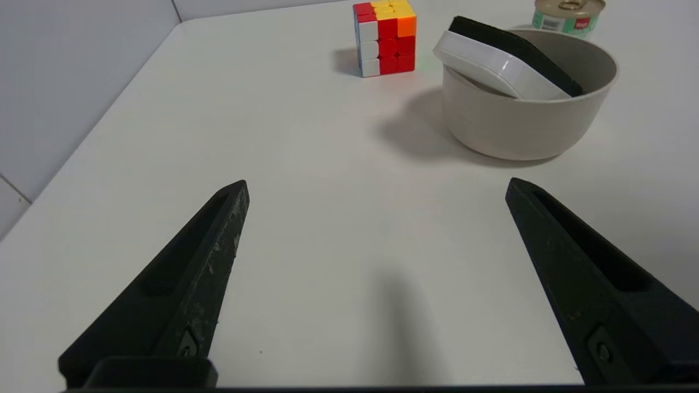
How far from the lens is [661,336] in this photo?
0.206 ft

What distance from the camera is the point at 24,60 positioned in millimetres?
283

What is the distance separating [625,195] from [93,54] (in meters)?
0.479

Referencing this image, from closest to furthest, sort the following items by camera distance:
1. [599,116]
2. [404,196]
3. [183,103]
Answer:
1. [404,196]
2. [599,116]
3. [183,103]

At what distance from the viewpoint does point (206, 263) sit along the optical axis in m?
0.084

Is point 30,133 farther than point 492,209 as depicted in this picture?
Yes

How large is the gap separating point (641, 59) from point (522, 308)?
30.9 cm

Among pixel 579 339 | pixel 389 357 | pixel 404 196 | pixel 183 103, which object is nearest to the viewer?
pixel 579 339

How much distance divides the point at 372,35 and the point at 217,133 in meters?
0.172

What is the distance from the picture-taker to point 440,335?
0.174 metres

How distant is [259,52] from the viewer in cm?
43.2

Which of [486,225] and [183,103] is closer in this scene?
[486,225]

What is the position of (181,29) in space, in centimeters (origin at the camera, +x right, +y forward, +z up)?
(-24.1, 51.2, 24.0)

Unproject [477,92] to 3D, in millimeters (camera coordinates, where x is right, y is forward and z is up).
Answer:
(82, 219, 63)

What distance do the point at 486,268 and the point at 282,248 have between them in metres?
0.121

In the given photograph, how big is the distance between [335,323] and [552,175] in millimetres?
177

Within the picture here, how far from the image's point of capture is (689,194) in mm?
217

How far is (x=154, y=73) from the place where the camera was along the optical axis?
0.418 meters

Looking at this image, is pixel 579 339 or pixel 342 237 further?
pixel 342 237

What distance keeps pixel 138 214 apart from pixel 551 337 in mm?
270

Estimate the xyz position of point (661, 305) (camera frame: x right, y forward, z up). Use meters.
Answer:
(0.062, 0.069, -0.022)

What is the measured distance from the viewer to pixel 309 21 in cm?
48.9

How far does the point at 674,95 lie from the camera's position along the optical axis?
287mm
